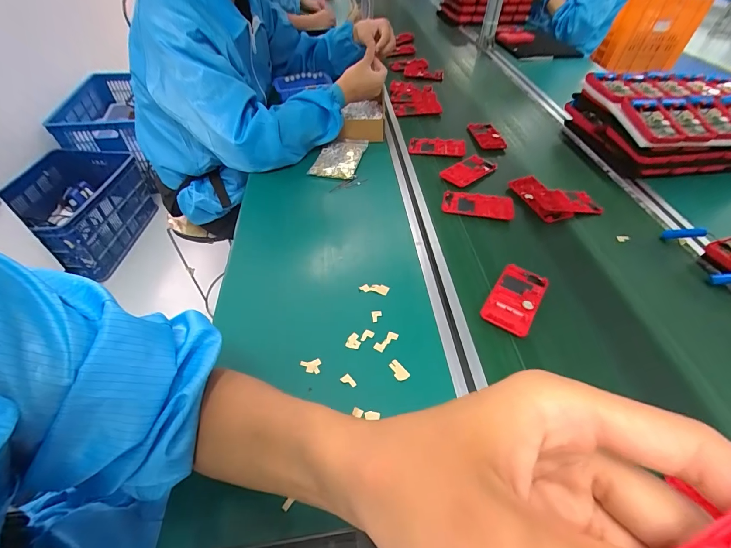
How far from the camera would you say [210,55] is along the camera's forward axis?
2.104ft

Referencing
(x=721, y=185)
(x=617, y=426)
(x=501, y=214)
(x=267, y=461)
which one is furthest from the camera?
(x=721, y=185)

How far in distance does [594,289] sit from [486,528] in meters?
0.66

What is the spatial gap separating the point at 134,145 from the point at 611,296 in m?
2.02

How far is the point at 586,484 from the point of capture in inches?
5.10

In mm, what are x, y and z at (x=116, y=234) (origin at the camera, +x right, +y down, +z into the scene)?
(-1088, -173, 1496)

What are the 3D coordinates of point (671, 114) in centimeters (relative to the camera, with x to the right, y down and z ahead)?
(59.2, -30.9, 66.2)

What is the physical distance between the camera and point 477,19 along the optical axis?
5.226 ft

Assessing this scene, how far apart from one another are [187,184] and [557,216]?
834 millimetres

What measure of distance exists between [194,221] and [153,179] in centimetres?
102.8

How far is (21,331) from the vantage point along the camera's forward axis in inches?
8.14

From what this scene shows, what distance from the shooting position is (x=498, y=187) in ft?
2.26

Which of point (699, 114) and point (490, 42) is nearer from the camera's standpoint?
point (699, 114)

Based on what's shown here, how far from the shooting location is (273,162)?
676mm

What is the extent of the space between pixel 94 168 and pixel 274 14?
4.506 ft

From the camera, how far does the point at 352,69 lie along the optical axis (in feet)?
2.44

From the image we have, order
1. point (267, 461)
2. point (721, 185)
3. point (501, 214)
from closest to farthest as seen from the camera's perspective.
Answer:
point (267, 461) < point (501, 214) < point (721, 185)

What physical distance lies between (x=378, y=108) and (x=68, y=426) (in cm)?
90.8

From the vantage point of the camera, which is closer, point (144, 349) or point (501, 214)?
point (144, 349)

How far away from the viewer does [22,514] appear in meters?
0.35

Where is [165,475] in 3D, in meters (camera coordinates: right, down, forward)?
(-0.142, 0.144, 0.243)

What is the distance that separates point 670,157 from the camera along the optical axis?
67.1cm

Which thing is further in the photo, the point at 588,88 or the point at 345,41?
the point at 345,41
